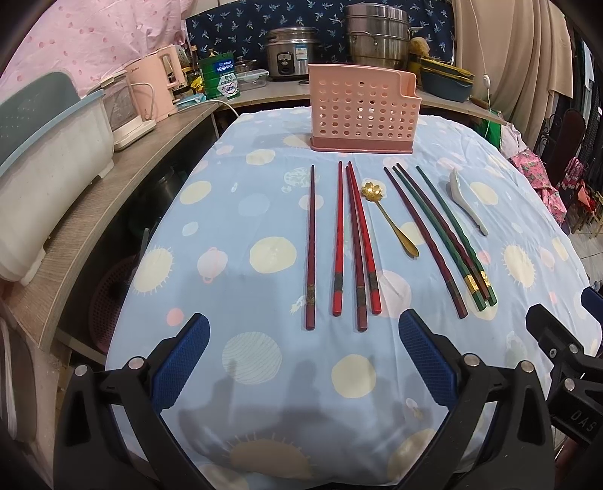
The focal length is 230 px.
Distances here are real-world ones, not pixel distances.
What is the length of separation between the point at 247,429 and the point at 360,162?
36.0 centimetres

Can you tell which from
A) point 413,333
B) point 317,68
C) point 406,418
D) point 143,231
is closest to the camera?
point 413,333

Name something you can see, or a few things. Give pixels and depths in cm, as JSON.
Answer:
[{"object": "gold spoon", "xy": [390, 219], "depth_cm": 25.4}, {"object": "pink holder", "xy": [364, 109], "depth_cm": 30.4}]

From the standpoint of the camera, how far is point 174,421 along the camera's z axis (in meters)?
0.124

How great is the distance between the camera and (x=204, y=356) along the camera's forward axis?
164 millimetres

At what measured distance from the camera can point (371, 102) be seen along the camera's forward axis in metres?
0.297

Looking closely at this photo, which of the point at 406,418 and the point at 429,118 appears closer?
the point at 406,418

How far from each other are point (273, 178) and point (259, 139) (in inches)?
5.62

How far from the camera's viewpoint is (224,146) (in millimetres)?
403

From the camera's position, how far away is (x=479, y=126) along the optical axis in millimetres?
691

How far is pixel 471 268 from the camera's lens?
0.195 m

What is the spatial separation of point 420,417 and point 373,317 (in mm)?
96

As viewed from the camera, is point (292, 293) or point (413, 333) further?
point (292, 293)

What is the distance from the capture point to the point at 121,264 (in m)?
0.504

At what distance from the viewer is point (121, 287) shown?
49.7 centimetres

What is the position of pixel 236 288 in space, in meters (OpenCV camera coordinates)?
(-0.061, 0.041, 0.206)

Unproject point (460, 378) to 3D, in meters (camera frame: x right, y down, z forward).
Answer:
(0.054, 0.046, 0.055)

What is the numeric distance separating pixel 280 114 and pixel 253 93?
0.319m
